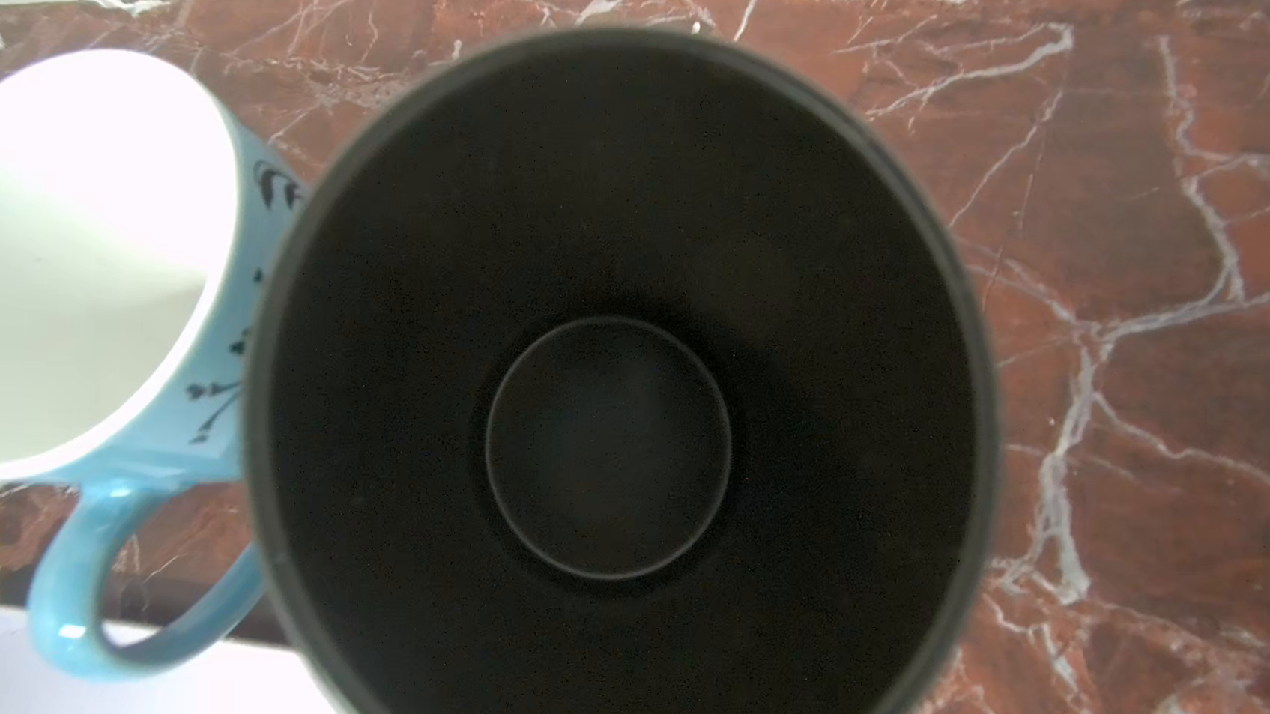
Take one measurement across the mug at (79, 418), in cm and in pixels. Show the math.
Actual size ~ 11.6 cm
Endpoints: (54, 665), (117, 51)
Size in pixels = sqrt((117 - 54)**2 + (665 - 51)**2) = 617 px
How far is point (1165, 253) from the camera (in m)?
0.17
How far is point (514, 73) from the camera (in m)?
0.06
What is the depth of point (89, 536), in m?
0.10
